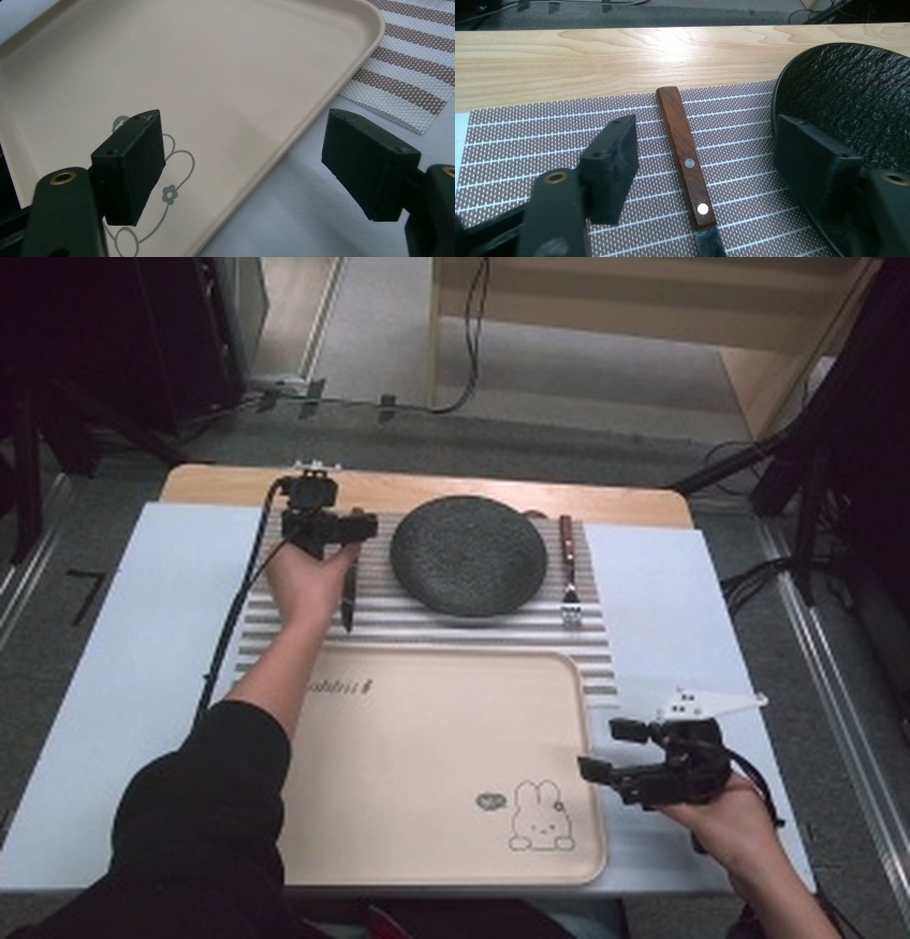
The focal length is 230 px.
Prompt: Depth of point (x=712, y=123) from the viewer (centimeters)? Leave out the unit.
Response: 17.0

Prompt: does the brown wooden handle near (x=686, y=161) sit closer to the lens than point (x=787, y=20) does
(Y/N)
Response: Y

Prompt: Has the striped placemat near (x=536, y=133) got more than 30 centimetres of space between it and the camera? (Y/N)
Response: N

